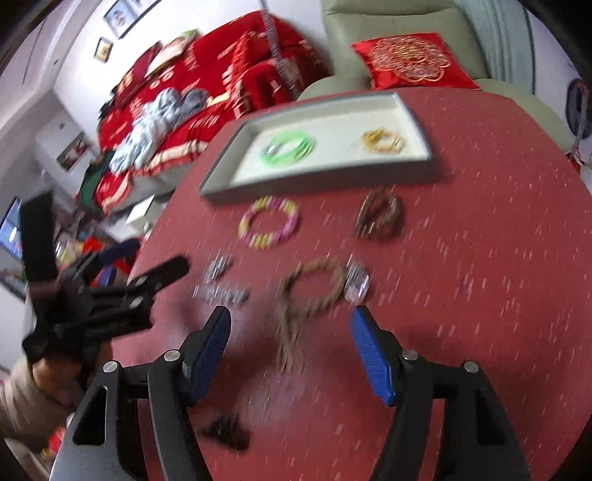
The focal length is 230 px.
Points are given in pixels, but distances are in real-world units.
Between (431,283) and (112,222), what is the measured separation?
9.554ft

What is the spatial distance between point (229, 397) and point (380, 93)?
0.457 metres

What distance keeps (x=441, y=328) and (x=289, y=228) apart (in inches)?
6.59

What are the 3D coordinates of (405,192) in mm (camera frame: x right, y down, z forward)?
(120, -63, 209)

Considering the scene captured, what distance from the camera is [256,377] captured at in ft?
0.539

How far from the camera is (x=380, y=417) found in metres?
0.117

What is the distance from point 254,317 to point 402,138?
28.3 centimetres

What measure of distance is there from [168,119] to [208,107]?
0.269 m

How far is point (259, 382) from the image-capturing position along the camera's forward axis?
0.529 feet

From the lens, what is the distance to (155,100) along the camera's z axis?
1207 millimetres

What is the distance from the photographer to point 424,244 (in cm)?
17.4

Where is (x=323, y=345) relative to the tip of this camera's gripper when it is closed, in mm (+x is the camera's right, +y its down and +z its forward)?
(24, 34, 33)

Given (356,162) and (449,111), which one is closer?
(356,162)

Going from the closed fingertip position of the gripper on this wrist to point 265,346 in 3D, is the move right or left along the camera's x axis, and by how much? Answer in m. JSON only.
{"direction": "left", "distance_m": 0.021}

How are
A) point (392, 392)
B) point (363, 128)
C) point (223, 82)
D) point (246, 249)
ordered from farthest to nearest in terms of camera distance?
point (223, 82)
point (363, 128)
point (246, 249)
point (392, 392)

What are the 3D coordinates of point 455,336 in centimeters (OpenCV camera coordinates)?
(12.1, 6.1, 12.6)

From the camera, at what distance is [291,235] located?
0.231 metres

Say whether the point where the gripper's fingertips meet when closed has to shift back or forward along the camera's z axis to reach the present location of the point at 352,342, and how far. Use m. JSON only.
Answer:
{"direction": "forward", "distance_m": 0.026}

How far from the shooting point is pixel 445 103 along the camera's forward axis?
27.7 centimetres

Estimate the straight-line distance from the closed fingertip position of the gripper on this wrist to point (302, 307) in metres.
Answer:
0.055

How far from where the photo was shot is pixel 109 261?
0.188 m

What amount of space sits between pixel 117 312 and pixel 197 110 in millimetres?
1486

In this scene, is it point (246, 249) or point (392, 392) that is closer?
point (392, 392)

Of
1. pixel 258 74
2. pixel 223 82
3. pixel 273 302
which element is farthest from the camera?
pixel 223 82

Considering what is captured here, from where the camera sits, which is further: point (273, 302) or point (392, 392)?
point (273, 302)

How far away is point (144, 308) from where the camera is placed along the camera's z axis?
0.378 ft

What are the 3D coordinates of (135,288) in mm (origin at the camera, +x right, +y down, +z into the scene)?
(-104, 24, 128)
